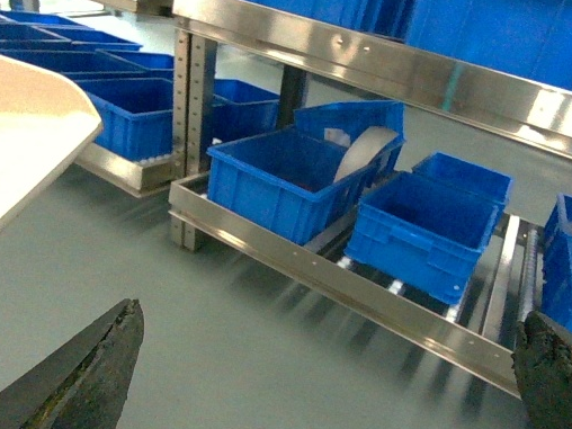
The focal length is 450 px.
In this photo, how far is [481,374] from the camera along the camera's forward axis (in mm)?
1033

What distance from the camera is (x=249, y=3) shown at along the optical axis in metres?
0.99

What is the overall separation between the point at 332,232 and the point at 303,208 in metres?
0.20

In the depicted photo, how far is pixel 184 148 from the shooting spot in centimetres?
147.6

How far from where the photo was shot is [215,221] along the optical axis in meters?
1.32

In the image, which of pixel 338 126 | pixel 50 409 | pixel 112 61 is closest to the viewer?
pixel 50 409

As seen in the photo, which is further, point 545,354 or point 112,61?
point 112,61

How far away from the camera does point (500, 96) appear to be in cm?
79.1

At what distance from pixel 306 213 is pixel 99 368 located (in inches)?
43.11

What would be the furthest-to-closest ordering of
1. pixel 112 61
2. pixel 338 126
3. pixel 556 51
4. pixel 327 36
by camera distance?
pixel 112 61, pixel 338 126, pixel 327 36, pixel 556 51

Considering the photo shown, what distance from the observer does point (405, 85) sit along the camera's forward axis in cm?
87.0

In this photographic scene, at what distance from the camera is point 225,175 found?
127.4 cm

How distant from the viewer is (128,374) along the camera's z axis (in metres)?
0.10

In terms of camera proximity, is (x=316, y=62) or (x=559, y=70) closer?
(x=559, y=70)

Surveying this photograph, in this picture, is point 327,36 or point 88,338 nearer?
point 88,338

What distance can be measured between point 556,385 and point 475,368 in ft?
3.51

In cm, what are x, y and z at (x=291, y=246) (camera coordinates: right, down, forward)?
(1.3, 8.4, 120.3)

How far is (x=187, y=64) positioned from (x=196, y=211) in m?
0.44

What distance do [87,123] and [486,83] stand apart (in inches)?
27.90

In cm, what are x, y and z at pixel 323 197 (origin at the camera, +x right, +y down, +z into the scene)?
(9.6, -4.4, 116.7)

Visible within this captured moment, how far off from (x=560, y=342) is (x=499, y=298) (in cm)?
120.7

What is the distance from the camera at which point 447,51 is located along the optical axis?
0.84m

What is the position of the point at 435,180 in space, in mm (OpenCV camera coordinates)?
(491, -112, 1489)
